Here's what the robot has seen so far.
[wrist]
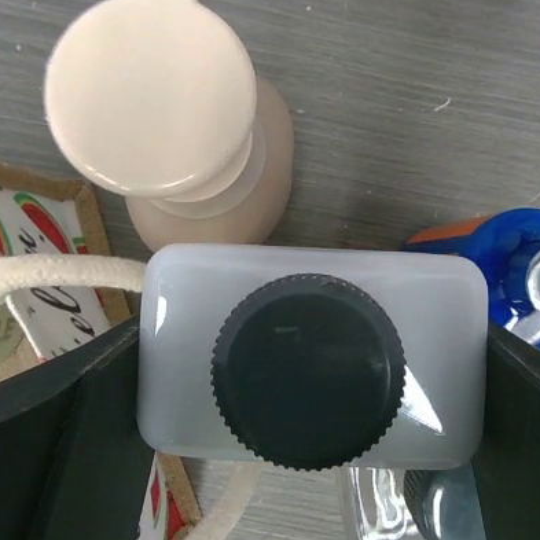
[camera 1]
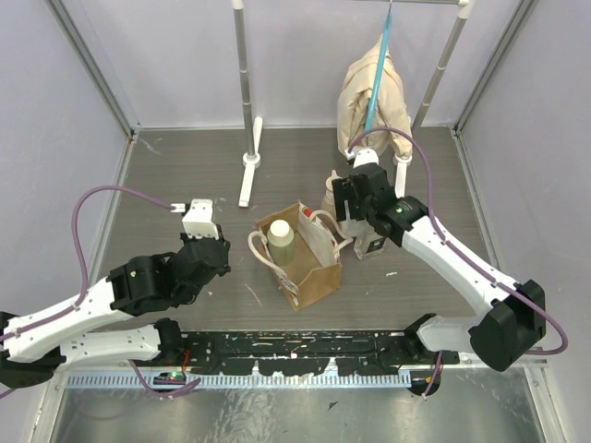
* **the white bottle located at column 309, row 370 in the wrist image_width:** 4.3 centimetres
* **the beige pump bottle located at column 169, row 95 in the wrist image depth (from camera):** 12.3 centimetres
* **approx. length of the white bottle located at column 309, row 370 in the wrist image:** 7.3 centimetres
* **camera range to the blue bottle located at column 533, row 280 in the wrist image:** 15.9 centimetres
